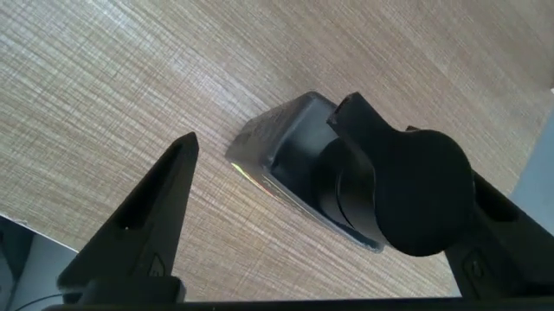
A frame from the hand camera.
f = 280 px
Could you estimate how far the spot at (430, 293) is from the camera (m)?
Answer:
0.250
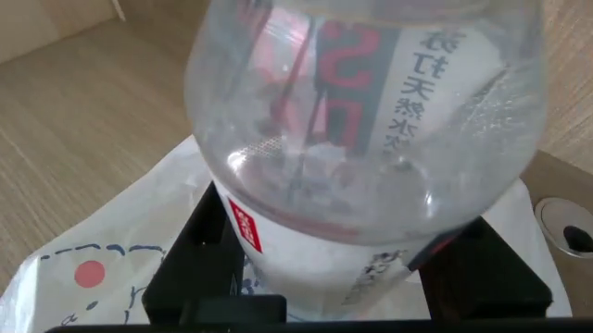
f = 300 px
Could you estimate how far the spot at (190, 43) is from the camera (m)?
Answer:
0.346
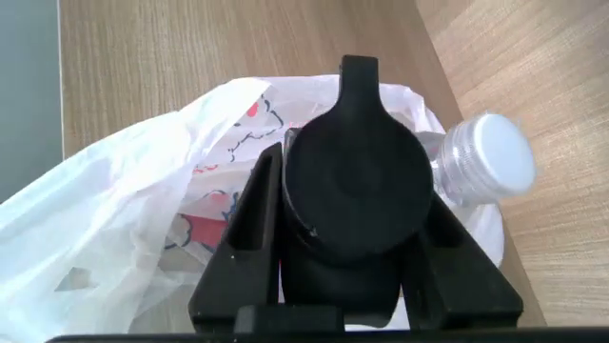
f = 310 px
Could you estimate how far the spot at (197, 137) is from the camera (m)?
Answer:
0.207
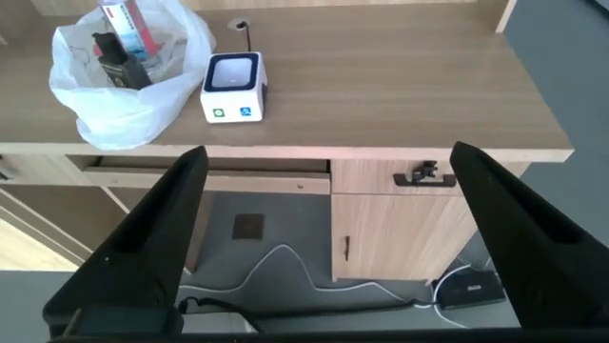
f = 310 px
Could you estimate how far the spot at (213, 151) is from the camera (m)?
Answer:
0.472
